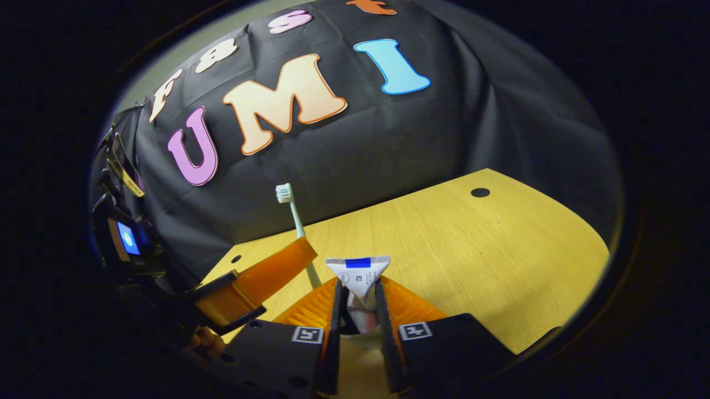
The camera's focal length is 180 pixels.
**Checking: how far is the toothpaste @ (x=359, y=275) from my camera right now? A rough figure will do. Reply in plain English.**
The z-distance from the camera to the toothpaste @ (x=359, y=275) is 0.12 meters.

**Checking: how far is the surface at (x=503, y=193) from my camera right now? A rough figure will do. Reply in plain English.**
The z-distance from the camera to the surface at (x=503, y=193) is 0.32 meters.

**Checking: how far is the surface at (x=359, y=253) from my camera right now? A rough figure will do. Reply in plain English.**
The z-distance from the camera to the surface at (x=359, y=253) is 0.35 meters.

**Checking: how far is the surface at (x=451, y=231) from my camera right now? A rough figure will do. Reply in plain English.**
The z-distance from the camera to the surface at (x=451, y=231) is 0.30 meters.

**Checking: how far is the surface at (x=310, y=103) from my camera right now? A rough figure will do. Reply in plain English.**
The z-distance from the camera to the surface at (x=310, y=103) is 0.44 meters.

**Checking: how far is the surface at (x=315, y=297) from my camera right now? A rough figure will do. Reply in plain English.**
The z-distance from the camera to the surface at (x=315, y=297) is 0.11 meters.

